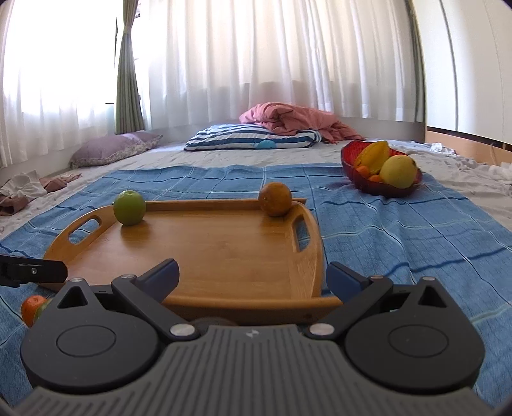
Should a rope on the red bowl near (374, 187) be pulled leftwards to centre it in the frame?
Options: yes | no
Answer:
yes
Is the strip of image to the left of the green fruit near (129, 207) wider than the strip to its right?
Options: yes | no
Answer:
no
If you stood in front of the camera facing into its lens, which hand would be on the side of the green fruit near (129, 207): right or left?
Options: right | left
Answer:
right
